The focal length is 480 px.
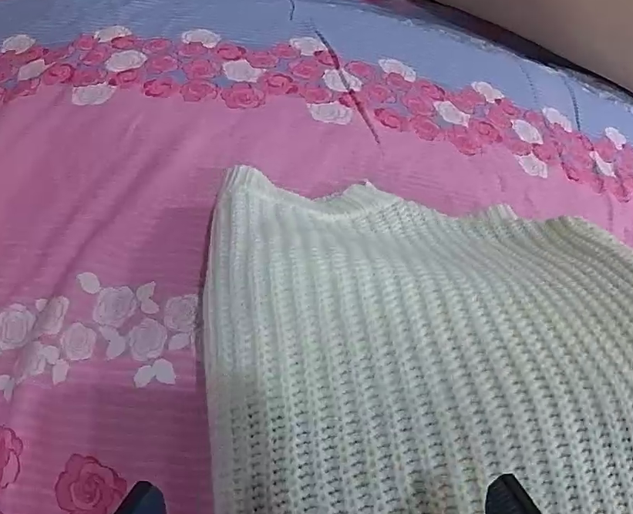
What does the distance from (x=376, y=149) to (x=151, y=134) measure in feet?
0.550

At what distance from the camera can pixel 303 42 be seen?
44.1cm

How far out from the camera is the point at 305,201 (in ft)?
0.890

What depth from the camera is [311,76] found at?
1.330ft

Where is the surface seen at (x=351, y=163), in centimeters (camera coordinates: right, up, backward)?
(2.5, 6.9, -34.4)

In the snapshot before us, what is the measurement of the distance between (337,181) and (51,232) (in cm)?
19.1

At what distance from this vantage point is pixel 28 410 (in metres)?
0.194

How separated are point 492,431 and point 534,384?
25mm

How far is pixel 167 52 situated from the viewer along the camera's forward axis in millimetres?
393

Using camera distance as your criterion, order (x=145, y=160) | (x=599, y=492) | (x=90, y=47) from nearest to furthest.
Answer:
1. (x=599, y=492)
2. (x=145, y=160)
3. (x=90, y=47)

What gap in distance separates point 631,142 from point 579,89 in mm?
98

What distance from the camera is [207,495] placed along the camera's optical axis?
19.4 centimetres

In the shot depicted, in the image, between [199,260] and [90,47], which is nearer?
[199,260]

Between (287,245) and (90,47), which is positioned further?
(90,47)

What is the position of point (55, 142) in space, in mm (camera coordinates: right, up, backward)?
(-186, 91, -302)

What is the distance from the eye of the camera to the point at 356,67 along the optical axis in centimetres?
43.1

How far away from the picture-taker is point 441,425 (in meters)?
0.138

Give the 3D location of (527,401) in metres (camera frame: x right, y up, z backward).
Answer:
(0.069, -0.045, -0.138)

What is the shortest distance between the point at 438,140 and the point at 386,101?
0.059m

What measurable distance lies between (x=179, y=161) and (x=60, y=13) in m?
0.302

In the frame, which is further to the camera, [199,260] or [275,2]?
[275,2]

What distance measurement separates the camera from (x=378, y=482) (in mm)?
126

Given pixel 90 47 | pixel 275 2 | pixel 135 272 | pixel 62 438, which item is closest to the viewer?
pixel 62 438
